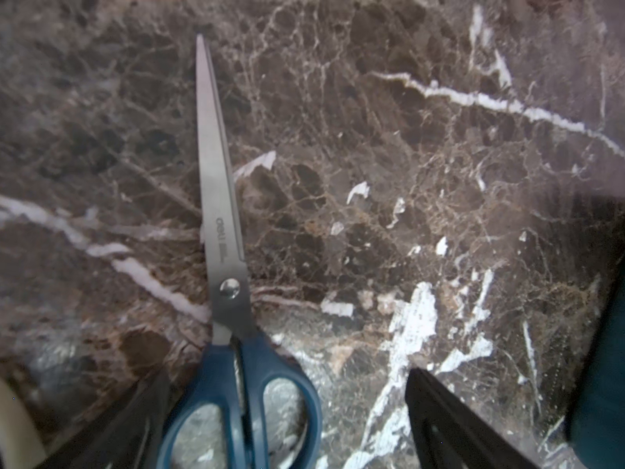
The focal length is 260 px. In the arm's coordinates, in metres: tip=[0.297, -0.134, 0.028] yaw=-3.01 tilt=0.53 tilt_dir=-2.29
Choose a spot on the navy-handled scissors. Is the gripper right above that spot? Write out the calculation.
Navy-handled scissors: at (212, 388)
Going straight down, the gripper lands at: (275, 367)
Offset right in the picture ≈ -0.025 m
Offset up in the picture ≈ -0.003 m
Picture right, in the arm's axes = (cos(yaw), sin(yaw)) = (cos(-3.01), sin(-3.01)) = (-0.991, -0.131)
Picture up, in the arm's axes = (-sin(yaw), cos(yaw)) = (0.131, -0.991)
Move = offset right * picture right + offset up * picture up = -0.025 * (-0.991, -0.131) + (-0.003) * (0.131, -0.991) = (0.024, 0.006) m
Goal = tip + move = (0.297, -0.134) + (0.024, 0.006) = (0.321, -0.128) m
Length of the move = sqrt(0.024^2 + 0.006^2) = 0.025 m
Lined up (within 0.02 m)? 0.025 >= 0.02, so no
